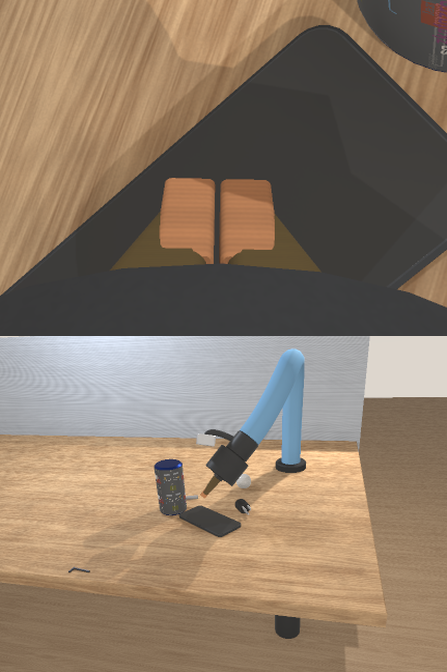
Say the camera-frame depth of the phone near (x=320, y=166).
About 0.156m.
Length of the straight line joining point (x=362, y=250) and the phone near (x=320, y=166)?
Looks like 0.025m.
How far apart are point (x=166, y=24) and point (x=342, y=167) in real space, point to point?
About 0.077m apart.
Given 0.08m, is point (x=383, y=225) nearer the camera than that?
No.
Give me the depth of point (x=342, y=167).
About 0.154m from the camera.
